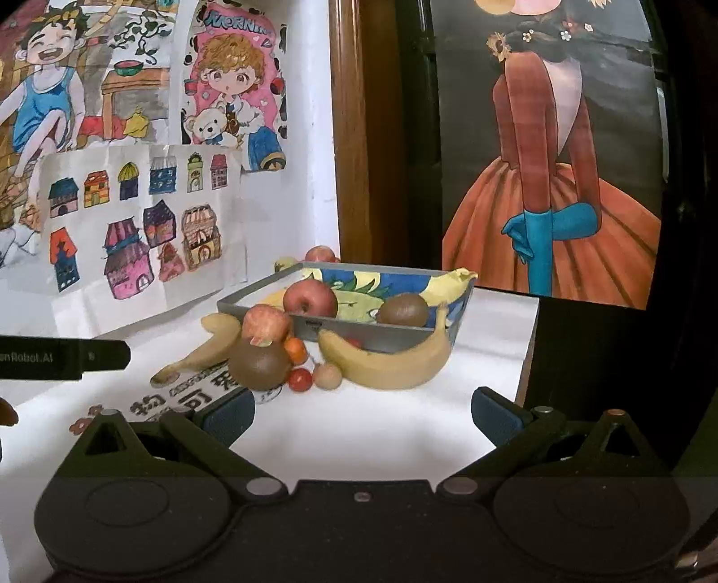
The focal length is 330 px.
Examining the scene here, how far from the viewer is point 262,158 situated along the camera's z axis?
59.5cm

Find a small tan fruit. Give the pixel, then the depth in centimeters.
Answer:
(328,376), 32.7 centimeters

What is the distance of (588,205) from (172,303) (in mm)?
901

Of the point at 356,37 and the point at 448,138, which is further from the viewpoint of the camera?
the point at 448,138

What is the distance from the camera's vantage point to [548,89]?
58.9cm

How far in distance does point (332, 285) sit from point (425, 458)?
0.45m

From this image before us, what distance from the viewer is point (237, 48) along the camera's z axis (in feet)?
1.51

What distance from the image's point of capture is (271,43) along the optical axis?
0.52 metres

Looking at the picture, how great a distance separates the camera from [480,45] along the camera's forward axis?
61.6cm

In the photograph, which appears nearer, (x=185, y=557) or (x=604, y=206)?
(x=185, y=557)

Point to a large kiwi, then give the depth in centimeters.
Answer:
(259,363), 31.9 centimeters

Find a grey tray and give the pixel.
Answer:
(251, 296)

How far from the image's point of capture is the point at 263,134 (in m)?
0.58

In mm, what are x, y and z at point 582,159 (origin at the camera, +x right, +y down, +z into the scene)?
(530, -359, 620)

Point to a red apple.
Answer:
[310,301]

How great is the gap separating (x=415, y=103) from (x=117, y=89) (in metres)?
0.70

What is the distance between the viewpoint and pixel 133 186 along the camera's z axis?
379mm

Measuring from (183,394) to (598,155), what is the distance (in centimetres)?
93.4

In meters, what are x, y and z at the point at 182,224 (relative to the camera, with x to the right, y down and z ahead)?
(-0.287, -0.135, 0.472)

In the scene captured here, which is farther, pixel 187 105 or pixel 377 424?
pixel 187 105

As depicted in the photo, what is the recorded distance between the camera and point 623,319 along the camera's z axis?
2.296ft

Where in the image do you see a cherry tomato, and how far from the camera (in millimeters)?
(299, 379), 328 millimeters
